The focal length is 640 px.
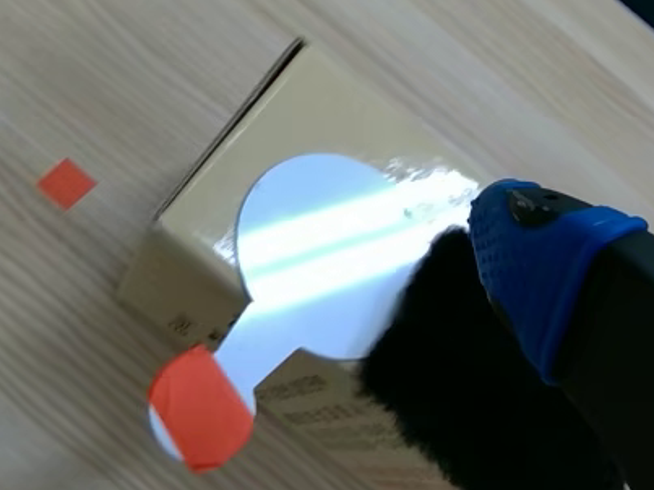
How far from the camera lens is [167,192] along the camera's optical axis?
0.306 meters

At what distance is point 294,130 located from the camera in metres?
0.222

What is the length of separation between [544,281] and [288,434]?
22.1cm

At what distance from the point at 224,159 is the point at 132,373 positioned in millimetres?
120

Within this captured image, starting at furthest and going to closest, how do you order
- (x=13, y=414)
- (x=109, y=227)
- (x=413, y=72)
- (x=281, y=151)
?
1. (x=413, y=72)
2. (x=109, y=227)
3. (x=13, y=414)
4. (x=281, y=151)

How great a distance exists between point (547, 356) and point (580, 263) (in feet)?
0.055

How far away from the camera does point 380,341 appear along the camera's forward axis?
0.210 metres

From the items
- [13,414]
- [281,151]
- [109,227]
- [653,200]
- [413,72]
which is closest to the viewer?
[281,151]

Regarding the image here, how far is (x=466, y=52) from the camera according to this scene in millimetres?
407

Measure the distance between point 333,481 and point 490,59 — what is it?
0.276 m

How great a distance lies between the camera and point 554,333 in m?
0.096

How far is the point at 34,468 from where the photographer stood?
9.92 inches

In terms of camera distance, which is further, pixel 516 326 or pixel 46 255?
pixel 46 255

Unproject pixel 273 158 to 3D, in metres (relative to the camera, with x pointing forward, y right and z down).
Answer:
(0.215, -0.018, -0.030)

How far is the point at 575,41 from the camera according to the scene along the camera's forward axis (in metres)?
0.451

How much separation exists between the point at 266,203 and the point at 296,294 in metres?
0.031

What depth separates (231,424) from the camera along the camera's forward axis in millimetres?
183

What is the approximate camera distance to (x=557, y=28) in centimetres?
44.8

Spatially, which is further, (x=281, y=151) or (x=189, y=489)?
(x=189, y=489)

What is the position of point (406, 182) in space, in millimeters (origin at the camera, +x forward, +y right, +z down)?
(232, 28, -23)

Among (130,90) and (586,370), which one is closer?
(586,370)

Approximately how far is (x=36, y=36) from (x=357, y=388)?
0.235 meters

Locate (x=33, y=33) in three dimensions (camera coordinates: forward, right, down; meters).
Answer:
(0.300, -0.147, -0.106)
